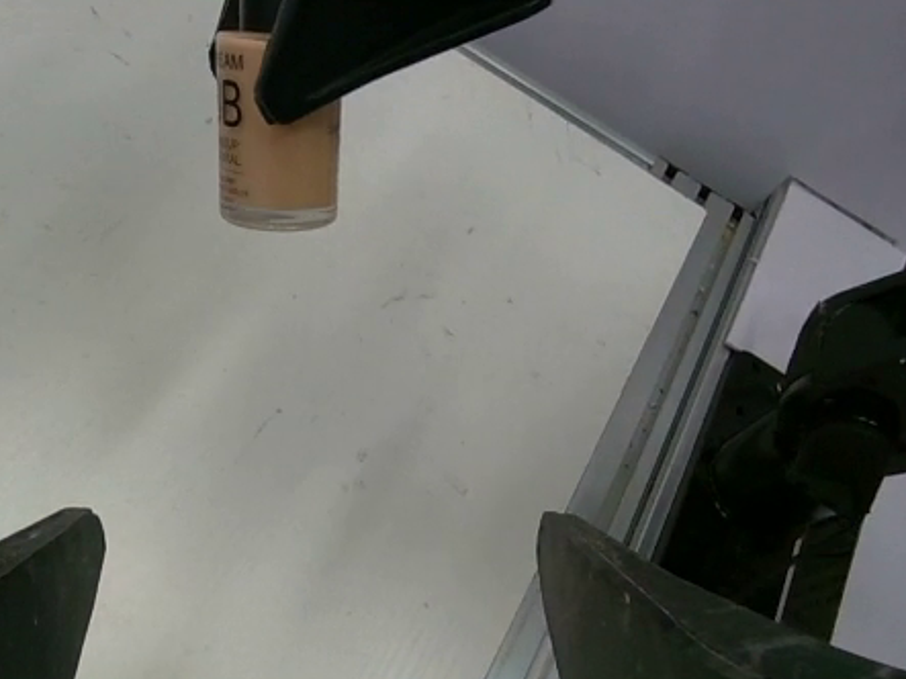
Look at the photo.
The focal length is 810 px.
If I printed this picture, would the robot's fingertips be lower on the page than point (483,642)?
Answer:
No.
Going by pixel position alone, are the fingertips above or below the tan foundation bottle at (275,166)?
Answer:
Below.
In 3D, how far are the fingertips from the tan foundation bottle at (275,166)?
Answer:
Around 118 millimetres.
